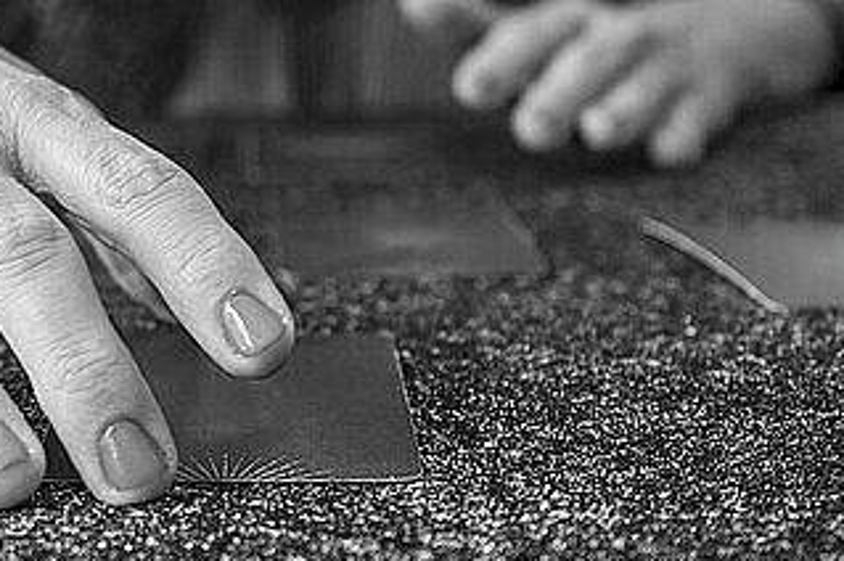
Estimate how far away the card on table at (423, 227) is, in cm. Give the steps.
Endpoints: (273, 237), (531, 232)
Physical size: about 9.0 cm
Size in pixels = sqrt((531 - 273)^2 + (237 - 232)^2) = 258 px
Focal length: about 1620 px
Depth = focal length * physical size / size in pixels = 1620 * 9.0 / 258 = 56.5 cm
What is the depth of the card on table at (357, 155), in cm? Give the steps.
Endpoints: (237, 157), (448, 157)
Physical size: about 9.4 cm
Size in pixels = 448 - 237 = 211 px
Depth = focal length * physical size / size in pixels = 1620 * 9.4 / 211 = 72.2 cm
